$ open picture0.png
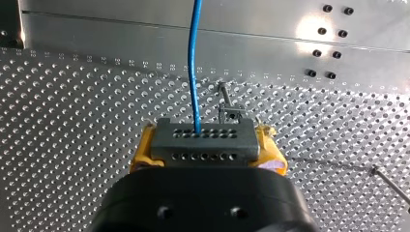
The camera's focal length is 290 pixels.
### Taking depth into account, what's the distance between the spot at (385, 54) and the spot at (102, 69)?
about 41.1 cm

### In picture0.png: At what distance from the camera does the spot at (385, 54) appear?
about 42.2 cm

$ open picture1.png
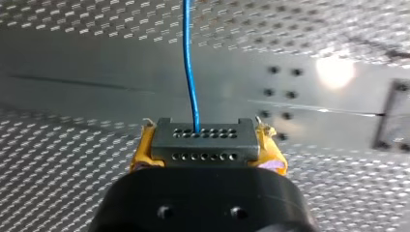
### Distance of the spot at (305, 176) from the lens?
about 42.5 cm

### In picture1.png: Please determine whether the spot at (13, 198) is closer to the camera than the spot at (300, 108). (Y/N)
N

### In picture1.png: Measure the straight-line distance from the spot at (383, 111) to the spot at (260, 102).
about 16.4 cm

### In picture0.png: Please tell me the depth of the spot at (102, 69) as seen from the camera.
about 42.3 cm

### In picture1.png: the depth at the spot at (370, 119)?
about 39.5 cm

